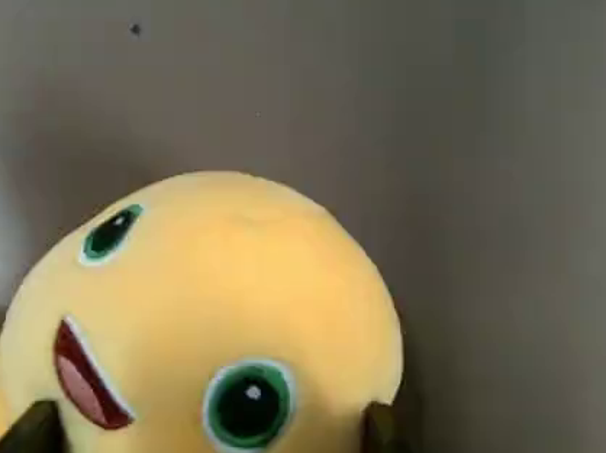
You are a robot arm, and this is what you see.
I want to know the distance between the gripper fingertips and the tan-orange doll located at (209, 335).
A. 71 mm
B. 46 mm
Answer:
B
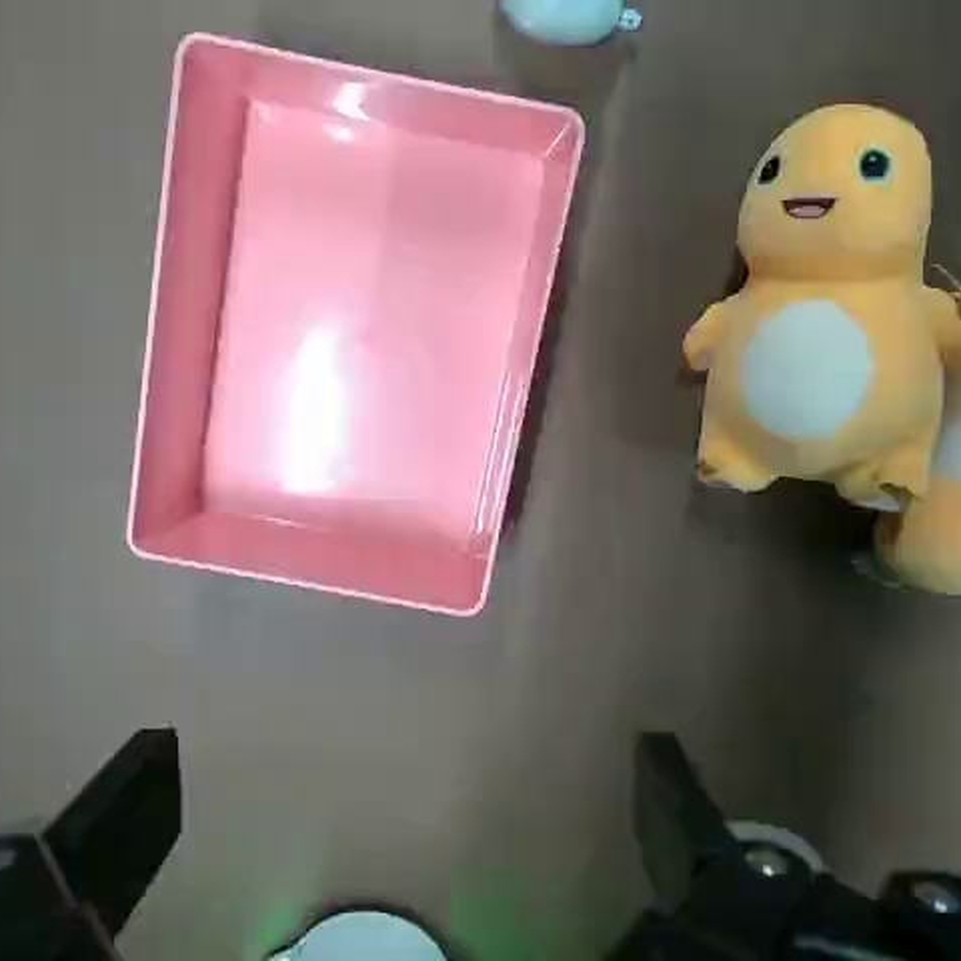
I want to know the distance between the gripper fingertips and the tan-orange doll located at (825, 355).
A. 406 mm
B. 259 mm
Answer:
A
